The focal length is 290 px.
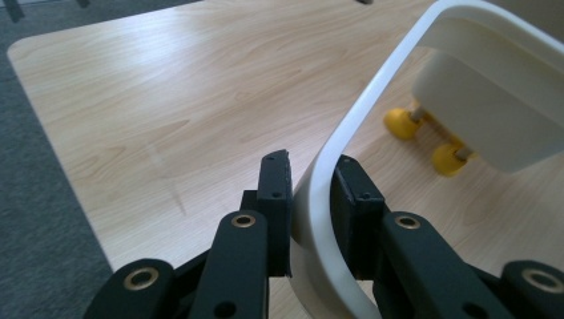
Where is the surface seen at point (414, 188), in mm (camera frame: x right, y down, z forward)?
(160, 35, 342)

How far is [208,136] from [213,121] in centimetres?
2.1

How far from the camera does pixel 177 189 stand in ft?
0.922

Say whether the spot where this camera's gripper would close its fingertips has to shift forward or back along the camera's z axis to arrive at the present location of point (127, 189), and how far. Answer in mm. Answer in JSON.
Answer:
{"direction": "forward", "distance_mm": 158}

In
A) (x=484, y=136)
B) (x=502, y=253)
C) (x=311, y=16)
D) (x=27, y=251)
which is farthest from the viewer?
(x=27, y=251)

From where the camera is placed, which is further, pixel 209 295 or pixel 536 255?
pixel 536 255

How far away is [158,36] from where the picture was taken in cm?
38.2

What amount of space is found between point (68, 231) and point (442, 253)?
1037 mm

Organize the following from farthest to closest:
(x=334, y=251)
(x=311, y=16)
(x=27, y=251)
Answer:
(x=27, y=251) → (x=311, y=16) → (x=334, y=251)

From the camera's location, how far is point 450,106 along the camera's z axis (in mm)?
287

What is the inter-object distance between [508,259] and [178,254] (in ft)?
1.153

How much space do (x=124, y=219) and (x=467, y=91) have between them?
33.6cm

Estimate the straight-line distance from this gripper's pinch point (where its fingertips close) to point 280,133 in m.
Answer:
0.232

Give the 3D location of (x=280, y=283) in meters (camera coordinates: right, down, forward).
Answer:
(0.000, 0.110, 0.252)

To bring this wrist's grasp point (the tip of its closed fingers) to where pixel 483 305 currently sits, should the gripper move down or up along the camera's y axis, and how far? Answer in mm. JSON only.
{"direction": "down", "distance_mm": 17}

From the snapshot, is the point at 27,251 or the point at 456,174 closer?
the point at 456,174

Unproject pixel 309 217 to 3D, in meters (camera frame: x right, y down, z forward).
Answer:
(0.008, 0.016, 0.081)

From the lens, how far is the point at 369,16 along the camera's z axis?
1.694ft

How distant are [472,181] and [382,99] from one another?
159mm

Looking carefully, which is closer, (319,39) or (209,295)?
(209,295)

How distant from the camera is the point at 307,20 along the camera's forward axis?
471 mm

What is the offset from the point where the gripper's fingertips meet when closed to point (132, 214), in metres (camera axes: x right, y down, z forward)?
(-0.145, 0.044, 0.148)

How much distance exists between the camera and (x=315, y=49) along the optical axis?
43.5 cm

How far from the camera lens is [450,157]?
0.346m

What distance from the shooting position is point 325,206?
0.271 feet

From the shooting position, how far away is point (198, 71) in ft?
1.195

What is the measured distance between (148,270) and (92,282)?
94.0 cm
